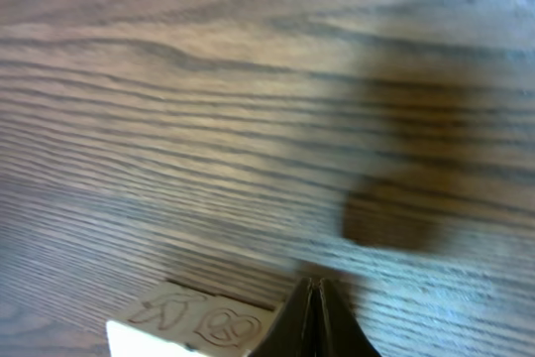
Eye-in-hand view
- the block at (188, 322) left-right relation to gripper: left
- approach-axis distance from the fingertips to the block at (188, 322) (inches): 0.6
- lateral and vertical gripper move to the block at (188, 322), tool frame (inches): left: 1.9, down: 1.2
